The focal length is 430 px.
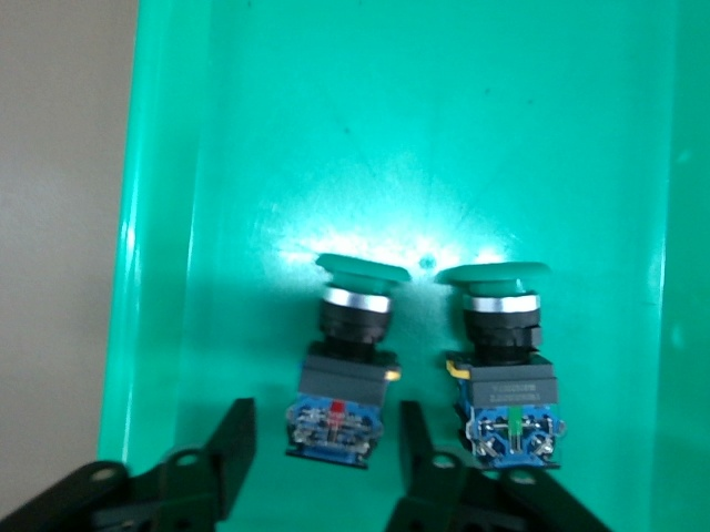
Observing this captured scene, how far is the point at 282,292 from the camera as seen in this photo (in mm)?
192

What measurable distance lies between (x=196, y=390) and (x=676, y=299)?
214 mm

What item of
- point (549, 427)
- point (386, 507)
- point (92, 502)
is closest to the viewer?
point (92, 502)

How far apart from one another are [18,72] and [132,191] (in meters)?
0.094

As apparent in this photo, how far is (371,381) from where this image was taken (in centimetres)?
16.2

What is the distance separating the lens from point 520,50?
7.61 inches

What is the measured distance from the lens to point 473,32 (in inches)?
7.64

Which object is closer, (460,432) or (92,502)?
(92,502)

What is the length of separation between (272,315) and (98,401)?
87 millimetres

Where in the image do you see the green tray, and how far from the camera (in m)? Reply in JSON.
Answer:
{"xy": [444, 133], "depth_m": 0.193}

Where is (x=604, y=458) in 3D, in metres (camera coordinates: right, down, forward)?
(0.108, 0.084, 0.187)

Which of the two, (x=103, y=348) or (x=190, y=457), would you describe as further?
(x=103, y=348)

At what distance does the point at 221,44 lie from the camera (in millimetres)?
195

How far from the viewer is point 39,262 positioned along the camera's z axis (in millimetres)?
193

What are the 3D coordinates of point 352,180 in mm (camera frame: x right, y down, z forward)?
(-3, -39, 193)

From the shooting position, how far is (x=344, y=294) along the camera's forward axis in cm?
16.5

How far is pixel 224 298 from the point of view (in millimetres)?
192

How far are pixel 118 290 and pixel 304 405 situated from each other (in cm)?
8.6
